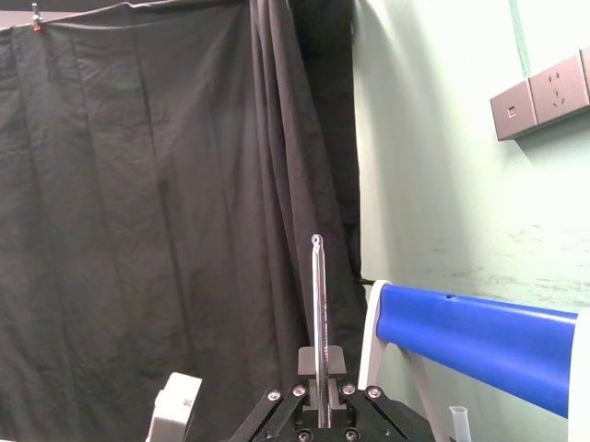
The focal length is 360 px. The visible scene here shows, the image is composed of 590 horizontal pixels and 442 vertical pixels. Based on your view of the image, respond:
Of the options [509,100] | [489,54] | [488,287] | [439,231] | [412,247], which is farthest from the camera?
[412,247]

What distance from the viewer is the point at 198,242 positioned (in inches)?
45.23

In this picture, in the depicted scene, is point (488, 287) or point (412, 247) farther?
point (412, 247)

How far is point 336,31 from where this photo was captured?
1.204 m

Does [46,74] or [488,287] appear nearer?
[488,287]

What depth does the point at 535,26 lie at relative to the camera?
63.0 centimetres

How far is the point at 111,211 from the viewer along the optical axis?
113.3 cm

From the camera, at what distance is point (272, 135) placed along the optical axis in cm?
97.8

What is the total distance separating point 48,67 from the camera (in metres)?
1.153

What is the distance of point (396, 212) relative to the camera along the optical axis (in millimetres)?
1142

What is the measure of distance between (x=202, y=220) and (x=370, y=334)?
797mm

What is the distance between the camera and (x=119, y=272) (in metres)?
1.128

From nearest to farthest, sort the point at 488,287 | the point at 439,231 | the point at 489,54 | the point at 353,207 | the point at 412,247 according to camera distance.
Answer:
the point at 489,54 → the point at 488,287 → the point at 439,231 → the point at 412,247 → the point at 353,207

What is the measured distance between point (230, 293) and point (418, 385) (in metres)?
0.747

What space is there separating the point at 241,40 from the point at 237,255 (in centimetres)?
71.1

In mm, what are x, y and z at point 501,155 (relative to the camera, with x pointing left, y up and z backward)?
(-416, 148, -740)

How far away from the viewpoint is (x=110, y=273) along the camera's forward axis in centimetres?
112.6

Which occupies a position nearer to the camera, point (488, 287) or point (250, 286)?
point (488, 287)

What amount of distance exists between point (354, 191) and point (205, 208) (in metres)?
0.483

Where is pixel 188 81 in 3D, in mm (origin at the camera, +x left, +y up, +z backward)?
(356, 471, -1168)

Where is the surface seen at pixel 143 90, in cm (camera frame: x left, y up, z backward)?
(49.8, 43.8, -115.7)

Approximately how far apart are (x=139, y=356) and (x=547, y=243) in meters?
1.121

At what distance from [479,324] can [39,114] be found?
4.486 ft
